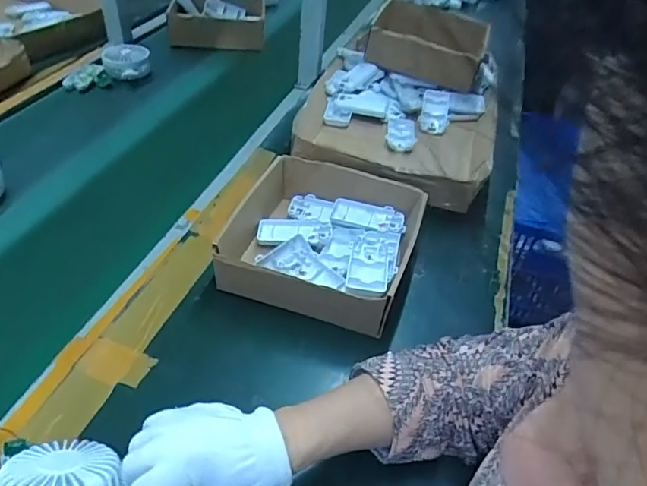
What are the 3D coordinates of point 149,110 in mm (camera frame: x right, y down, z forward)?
(-343, -261, 1009)

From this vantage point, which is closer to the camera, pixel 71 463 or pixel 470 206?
pixel 71 463

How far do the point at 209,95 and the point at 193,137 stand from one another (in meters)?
0.093

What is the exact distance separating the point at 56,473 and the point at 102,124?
2.359 ft

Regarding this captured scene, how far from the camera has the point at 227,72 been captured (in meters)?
1.087

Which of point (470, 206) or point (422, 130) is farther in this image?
point (422, 130)

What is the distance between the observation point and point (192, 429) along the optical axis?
1.139 ft

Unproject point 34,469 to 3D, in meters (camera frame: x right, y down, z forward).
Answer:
(-0.209, 0.164, 0.371)

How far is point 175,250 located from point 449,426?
37.9 cm

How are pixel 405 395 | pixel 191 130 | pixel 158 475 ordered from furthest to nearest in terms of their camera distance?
1. pixel 191 130
2. pixel 405 395
3. pixel 158 475

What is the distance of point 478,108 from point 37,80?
81.8 cm

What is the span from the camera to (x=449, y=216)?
2.354 feet

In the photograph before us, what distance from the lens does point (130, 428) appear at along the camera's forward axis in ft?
1.594

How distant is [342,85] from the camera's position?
938 mm

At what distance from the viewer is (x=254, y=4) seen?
3.898 feet

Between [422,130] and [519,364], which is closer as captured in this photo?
[519,364]

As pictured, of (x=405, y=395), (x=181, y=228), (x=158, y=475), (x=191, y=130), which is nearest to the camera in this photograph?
(x=158, y=475)

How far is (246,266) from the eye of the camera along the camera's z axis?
0.544 m

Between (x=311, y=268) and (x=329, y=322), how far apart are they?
74 mm

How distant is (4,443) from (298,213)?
0.411 m

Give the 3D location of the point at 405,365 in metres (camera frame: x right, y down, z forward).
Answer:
(0.071, 0.106, 0.444)

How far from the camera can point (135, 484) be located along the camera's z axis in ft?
1.075

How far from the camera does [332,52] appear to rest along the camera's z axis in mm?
1068
